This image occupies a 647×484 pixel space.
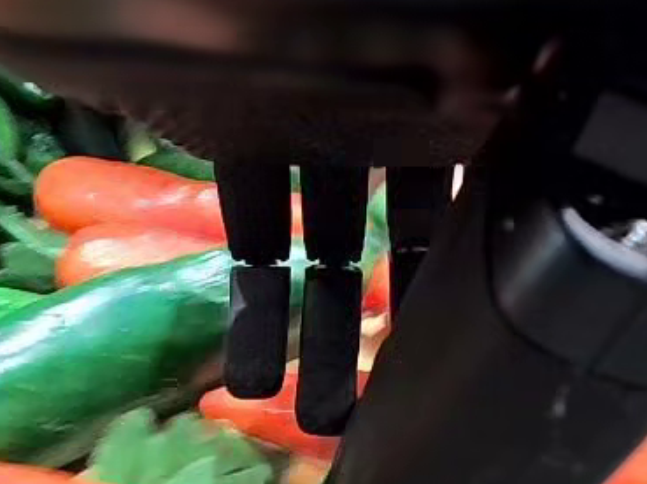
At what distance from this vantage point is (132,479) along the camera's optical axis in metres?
0.130

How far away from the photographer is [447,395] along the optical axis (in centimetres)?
6.1

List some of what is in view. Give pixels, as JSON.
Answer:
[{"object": "carrot", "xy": [258, 414]}, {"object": "cucumber", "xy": [63, 360]}]

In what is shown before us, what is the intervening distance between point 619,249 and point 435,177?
0.074m

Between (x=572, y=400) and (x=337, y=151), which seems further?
(x=337, y=151)

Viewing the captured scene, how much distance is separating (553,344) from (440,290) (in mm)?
14

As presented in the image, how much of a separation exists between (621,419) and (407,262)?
80 mm

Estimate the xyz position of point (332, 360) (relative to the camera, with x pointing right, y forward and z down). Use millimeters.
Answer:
(2, 129, 29)

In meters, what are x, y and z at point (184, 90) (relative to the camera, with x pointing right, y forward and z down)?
(-0.015, 0.061, -0.016)

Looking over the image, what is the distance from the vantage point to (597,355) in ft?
0.168

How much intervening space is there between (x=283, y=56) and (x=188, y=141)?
0.034 m

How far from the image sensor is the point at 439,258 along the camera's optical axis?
61mm

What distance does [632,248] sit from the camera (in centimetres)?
4.8

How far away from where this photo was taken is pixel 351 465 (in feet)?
0.260

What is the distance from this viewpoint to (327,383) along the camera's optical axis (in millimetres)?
127

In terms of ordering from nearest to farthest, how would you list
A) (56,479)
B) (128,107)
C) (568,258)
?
(568,258), (128,107), (56,479)

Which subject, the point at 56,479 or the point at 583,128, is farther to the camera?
the point at 56,479

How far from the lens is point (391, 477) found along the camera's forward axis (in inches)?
2.83
